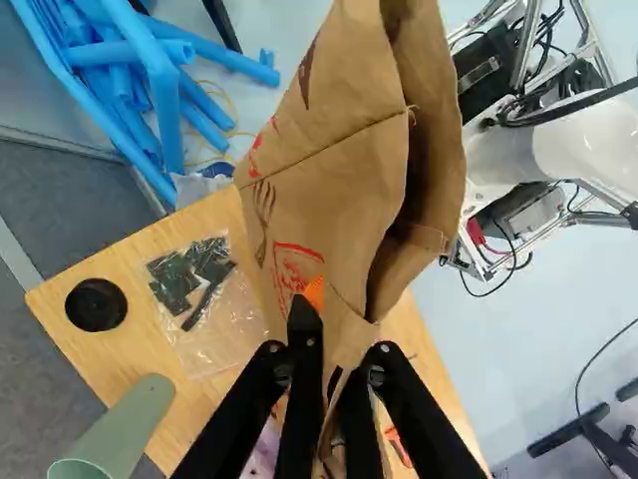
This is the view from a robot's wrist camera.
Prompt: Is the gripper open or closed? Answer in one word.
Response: Closed

Prompt: What is the direct line distance between the surface at (589, 403) and the surface at (180, 182)? A rough figure will do.
Response: about 252 centimeters

Prompt: Compute the depth of the surface at (589, 403) in camera coordinates. A rough figure will do.
Response: about 143 centimeters

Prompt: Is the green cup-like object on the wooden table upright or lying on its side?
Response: It is lying on its side.

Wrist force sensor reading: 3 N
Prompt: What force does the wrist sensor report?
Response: 3 N

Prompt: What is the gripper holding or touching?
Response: A brown paper bag

Prompt: Measure the straight-line distance from the green tumbler at (124, 429) to the round black cap at (97, 304). A rough figure will do.
Response: about 19 centimeters

